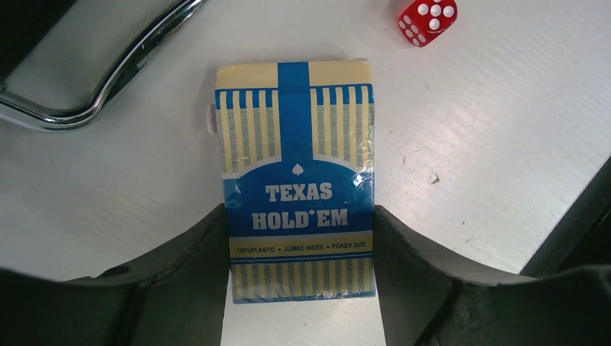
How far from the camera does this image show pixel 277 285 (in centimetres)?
13.7

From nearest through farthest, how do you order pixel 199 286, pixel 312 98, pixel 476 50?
pixel 199 286 < pixel 312 98 < pixel 476 50

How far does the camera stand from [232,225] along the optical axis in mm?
130

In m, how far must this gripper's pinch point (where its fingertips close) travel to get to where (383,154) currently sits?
0.048

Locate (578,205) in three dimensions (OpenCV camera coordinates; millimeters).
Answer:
(143, 17, 161)

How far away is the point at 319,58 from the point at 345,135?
42 millimetres

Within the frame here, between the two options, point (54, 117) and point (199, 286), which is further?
point (54, 117)

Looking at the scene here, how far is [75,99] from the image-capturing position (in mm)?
140

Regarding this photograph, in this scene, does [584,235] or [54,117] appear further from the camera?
[584,235]

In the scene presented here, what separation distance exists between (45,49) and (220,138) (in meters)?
0.091

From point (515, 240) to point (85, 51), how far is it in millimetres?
230

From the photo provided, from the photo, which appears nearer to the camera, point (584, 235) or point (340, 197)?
point (340, 197)

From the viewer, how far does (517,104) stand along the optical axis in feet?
0.494

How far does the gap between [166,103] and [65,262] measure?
0.095 metres

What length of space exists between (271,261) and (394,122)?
86mm

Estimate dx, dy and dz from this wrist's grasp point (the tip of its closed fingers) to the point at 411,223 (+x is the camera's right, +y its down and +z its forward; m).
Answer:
(0.055, 0.008, 0.009)

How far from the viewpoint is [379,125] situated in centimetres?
14.9

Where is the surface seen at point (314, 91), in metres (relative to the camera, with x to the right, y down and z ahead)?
(0.003, -0.033, 0.124)

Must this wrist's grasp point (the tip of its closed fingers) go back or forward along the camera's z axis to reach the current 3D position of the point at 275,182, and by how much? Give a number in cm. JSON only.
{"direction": "back", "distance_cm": 2.0}

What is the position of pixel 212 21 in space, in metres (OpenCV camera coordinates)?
(-0.042, -0.069, 0.138)

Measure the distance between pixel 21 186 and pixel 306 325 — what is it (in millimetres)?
157

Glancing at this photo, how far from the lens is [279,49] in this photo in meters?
0.142

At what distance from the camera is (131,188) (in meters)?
0.149

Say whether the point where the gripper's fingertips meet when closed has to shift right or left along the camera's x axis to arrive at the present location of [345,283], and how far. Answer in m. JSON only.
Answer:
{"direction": "right", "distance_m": 0.019}

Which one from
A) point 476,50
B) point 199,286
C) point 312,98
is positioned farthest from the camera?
point 476,50

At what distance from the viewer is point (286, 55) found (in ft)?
0.466

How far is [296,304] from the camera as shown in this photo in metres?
0.162
